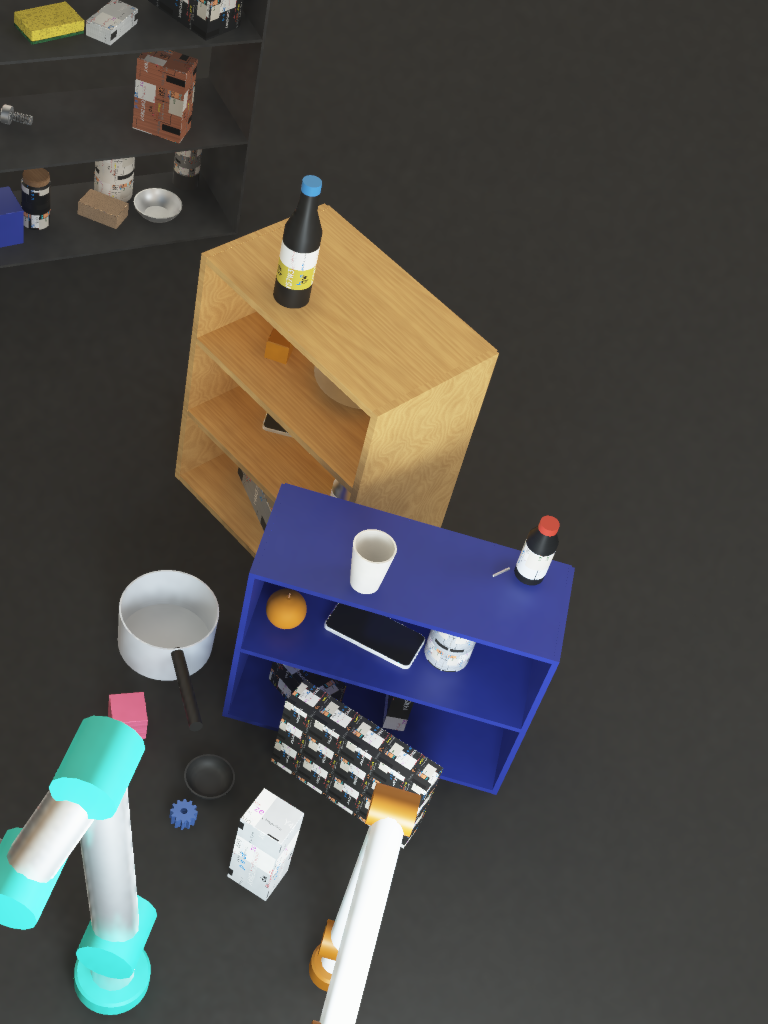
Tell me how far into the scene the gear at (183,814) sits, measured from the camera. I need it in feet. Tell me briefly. 7.7 feet or so.
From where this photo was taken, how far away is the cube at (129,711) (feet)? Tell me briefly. 7.9 feet or so.
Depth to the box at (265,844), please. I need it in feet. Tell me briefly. Somewhere near 7.2 feet.
